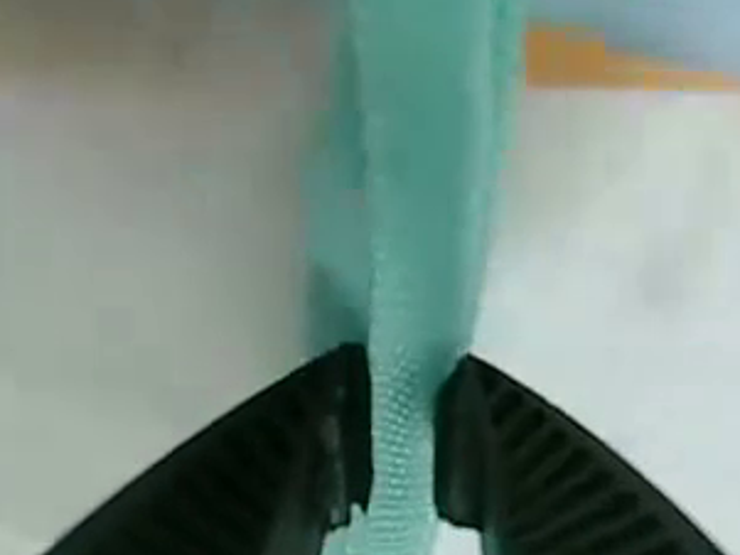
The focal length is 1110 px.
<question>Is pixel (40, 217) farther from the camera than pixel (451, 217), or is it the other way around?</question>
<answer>pixel (40, 217)</answer>
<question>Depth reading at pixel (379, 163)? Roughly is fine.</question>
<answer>5 inches</answer>
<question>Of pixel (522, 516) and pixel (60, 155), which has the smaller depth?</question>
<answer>pixel (522, 516)</answer>
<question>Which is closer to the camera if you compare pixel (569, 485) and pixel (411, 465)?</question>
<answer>pixel (569, 485)</answer>
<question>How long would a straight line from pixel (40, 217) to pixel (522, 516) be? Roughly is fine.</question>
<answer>3 inches</answer>
